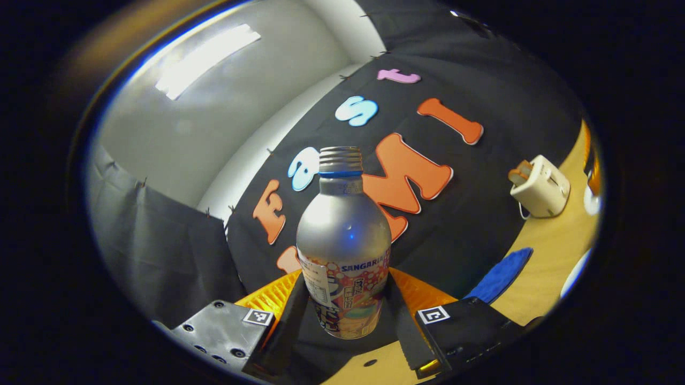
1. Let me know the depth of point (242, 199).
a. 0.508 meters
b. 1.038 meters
b.
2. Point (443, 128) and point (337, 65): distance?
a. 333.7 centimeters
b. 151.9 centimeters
b.
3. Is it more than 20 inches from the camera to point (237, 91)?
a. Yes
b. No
a.
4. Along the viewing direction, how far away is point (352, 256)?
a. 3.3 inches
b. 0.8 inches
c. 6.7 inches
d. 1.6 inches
a.
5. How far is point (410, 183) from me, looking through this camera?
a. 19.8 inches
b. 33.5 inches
a.
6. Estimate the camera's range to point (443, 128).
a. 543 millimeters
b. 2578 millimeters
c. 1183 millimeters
a.
